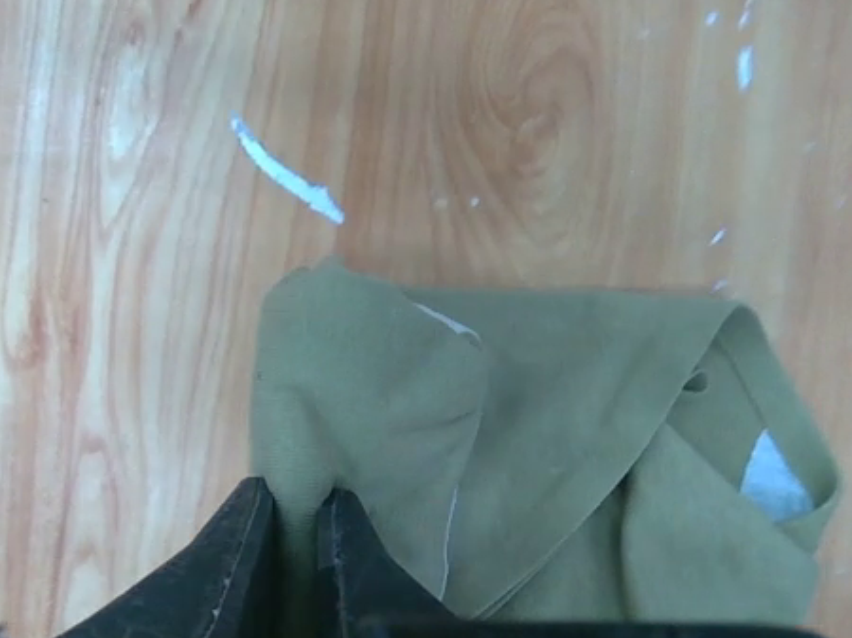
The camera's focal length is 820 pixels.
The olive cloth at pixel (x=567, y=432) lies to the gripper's right.
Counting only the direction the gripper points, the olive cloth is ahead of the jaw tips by three centimetres.
